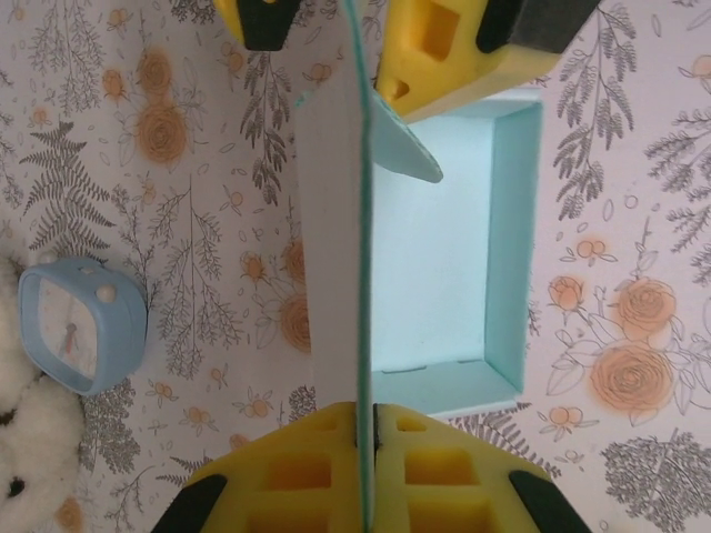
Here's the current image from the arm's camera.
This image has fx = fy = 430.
- Distance of the light-blue square clock at x=83, y=327 from the lens in inches? No need to be exact. Return JSON.
- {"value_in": 12}
- How far into the scene is the white table cover at x=622, y=222, counting from the camera in inches? No need to be exact. Return JSON.
- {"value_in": 9}
- Distance between the light-blue square clock at x=83, y=327 and the point at x=446, y=18 please
I need it in inches. No need to be exact. Return JSON.
- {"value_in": 13}
- Any idea how far the white table cover at x=622, y=222 is from the pale turquoise paper box at x=444, y=255 in inches? No need to be exact. Return JSON.
- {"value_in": 4}
- How far is the point at x=139, y=318 from me, looking through this camera in inches? No need to be exact. Return JSON.
- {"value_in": 13}
